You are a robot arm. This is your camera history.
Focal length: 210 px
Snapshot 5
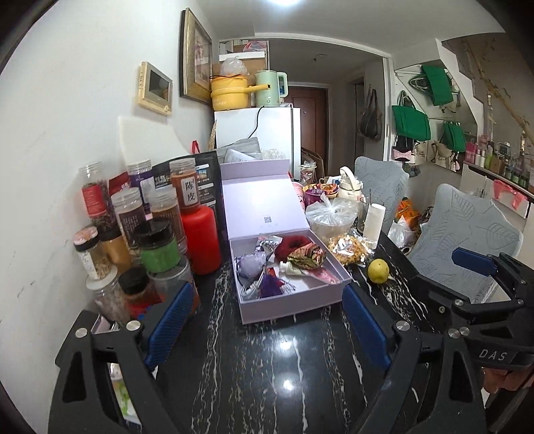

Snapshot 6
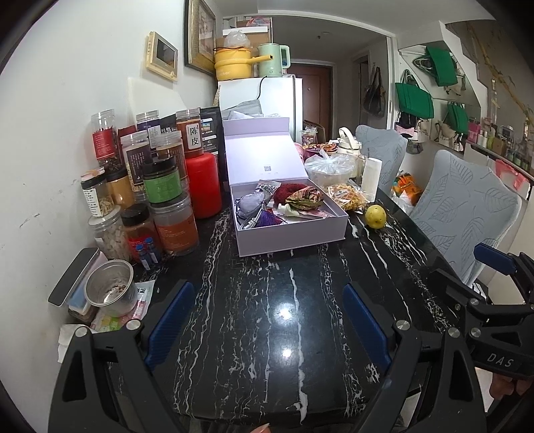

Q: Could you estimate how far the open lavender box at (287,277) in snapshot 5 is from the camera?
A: The open lavender box at (287,277) in snapshot 5 is at a depth of 46.2 centimeters.
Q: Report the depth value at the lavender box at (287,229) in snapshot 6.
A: The camera is separated from the lavender box at (287,229) in snapshot 6 by 37.1 centimeters.
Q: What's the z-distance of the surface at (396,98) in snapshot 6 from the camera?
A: Looking through the camera, the surface at (396,98) in snapshot 6 is about 145.0 centimeters away.
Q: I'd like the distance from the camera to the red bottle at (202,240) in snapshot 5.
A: The distance between the lens and the red bottle at (202,240) in snapshot 5 is 44.3 centimeters.
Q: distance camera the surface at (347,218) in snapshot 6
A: From the lens, the surface at (347,218) in snapshot 6 is about 38.8 centimeters away.
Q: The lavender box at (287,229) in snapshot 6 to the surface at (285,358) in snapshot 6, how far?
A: The distance separating the lavender box at (287,229) in snapshot 6 and the surface at (285,358) in snapshot 6 is roughly 22.2 centimeters.
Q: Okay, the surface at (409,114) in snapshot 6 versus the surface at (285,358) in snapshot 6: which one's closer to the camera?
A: Of the two, the surface at (409,114) in snapshot 6 and the surface at (285,358) in snapshot 6, the one nearest the camera is the surface at (285,358) in snapshot 6.
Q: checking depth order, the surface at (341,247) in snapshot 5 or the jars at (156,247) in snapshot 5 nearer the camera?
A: Between the surface at (341,247) in snapshot 5 and the jars at (156,247) in snapshot 5, the one more in the foreground is the jars at (156,247) in snapshot 5.
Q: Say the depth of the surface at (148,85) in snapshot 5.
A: Looking through the camera, the surface at (148,85) in snapshot 5 is about 43.9 centimeters away.
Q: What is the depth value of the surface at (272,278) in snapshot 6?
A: The camera's distance to the surface at (272,278) in snapshot 6 comes out to 33.4 centimeters.
